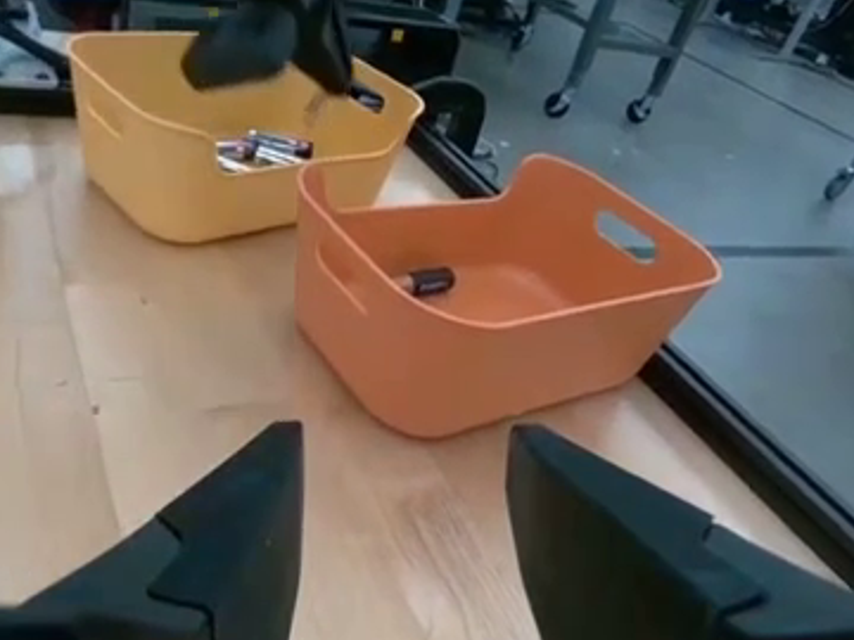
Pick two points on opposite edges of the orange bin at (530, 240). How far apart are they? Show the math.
Actual size ≈ 20.0 cm
Edges: (295, 307), (709, 285)
Apparent size = √((709 − 295)² + (307 − 285)²) = 415 px
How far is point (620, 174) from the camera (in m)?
3.239
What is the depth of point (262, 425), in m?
0.342
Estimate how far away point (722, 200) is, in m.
3.279
